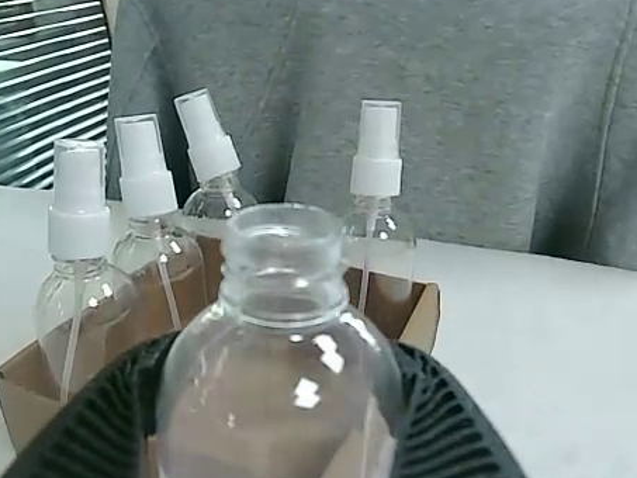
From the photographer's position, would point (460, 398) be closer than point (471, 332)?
Yes

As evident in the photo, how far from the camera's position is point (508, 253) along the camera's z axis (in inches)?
18.93

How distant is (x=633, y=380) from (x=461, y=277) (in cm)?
13.1

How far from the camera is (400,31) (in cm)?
42.6

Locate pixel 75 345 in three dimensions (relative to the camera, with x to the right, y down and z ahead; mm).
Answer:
(-92, 40, 235)

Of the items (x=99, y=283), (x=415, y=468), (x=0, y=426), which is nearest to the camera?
(x=415, y=468)

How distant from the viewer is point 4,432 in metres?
0.320

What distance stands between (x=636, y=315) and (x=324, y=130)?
24.6 centimetres

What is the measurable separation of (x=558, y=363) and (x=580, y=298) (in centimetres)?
7.7

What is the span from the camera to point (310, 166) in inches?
19.56

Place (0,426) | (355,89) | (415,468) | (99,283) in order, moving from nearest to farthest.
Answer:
(415,468)
(99,283)
(0,426)
(355,89)

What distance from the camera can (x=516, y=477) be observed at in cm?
8.9

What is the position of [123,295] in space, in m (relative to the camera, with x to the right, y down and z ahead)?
(-0.077, 0.022, 0.245)

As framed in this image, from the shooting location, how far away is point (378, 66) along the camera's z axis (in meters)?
0.439

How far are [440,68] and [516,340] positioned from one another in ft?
0.601

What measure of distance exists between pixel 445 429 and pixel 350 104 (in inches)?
14.96

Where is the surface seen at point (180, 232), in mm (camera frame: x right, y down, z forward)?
(-60, -3, 275)

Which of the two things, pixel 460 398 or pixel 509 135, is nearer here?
pixel 460 398

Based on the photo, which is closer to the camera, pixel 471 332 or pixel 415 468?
pixel 415 468

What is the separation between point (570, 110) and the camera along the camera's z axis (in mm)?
425

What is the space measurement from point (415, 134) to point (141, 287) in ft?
0.840

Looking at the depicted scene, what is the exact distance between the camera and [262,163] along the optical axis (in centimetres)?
52.6

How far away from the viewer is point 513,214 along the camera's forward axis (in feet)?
1.507
